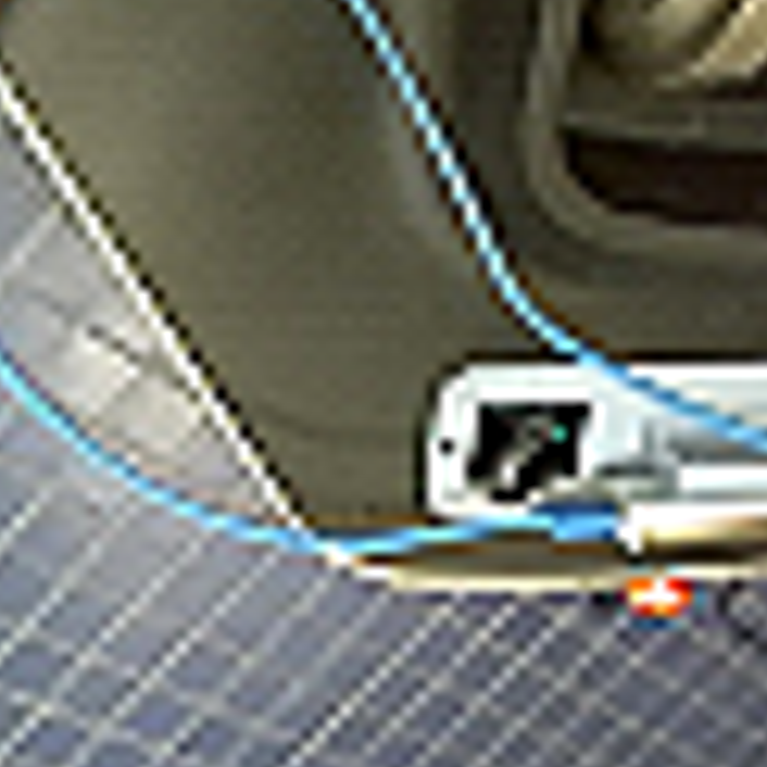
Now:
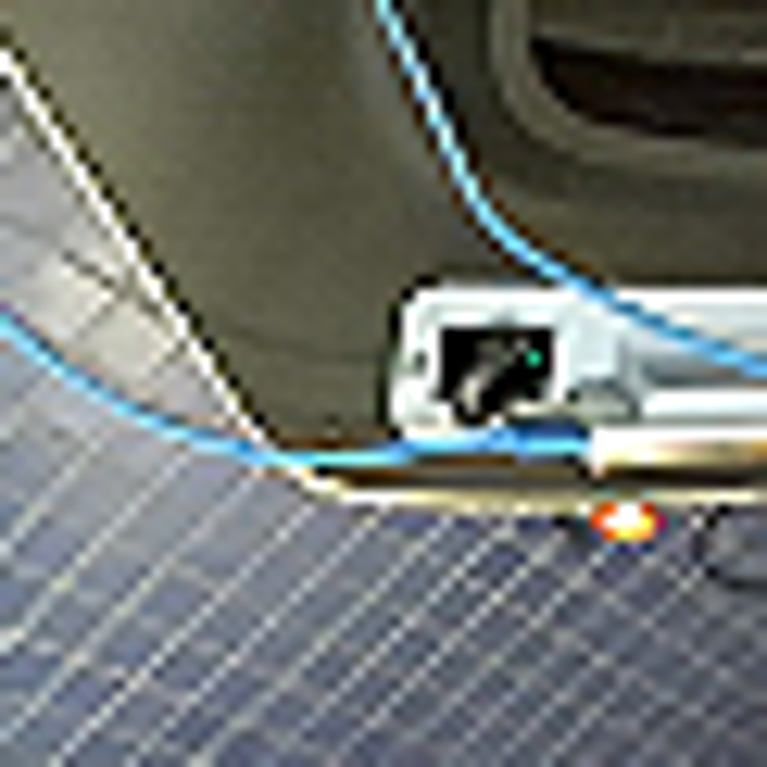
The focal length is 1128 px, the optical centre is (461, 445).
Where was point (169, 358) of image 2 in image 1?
[194, 432]
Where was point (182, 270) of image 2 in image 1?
[220, 359]
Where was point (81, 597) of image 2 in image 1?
[107, 670]
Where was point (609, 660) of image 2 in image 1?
[636, 722]
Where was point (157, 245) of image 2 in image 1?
[194, 332]
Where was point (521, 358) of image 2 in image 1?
[549, 438]
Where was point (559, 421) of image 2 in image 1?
[593, 498]
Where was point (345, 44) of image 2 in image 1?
[380, 142]
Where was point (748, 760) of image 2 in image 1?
out of view
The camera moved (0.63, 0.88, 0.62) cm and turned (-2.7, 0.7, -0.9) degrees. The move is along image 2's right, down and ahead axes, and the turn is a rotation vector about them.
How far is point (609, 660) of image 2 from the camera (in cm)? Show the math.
Same point in image 1: (636, 722)
Lens distortion: small
Without the rotation = (636, 722) rotated by (2.7, -0.7, 0.9) degrees = (616, 668)
Parallax in y = 668 - 660 = 8 px, too small to triangulate
Depth by eye ≈ 99.5 cm
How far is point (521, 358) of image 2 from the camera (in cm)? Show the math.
Same point in image 1: (549, 438)
Lens distortion: small
Without the rotation = (549, 438) rotated by (2.7, -0.7, 0.9) degrees = (536, 386)
Parallax in y = 386 - 358 = 28 px
Pixels from centre = 386 - 445 = -59 px
Depth = (focal length · move down - pixels from centre · move ahead) / parallax = (1128 · 0.88 - (-59) · 0.62) / 28 = (992.64 - (-36.58)) / 28 = 1029.22 / 28 = 36.8 cm
